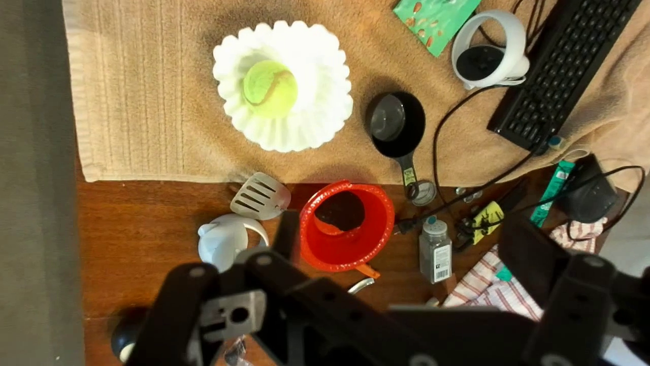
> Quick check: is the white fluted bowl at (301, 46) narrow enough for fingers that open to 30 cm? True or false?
true
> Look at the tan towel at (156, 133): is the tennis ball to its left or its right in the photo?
right
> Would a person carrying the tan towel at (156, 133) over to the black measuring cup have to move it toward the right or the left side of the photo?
right
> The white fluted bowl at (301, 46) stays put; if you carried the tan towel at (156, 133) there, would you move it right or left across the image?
right
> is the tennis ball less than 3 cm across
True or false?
false
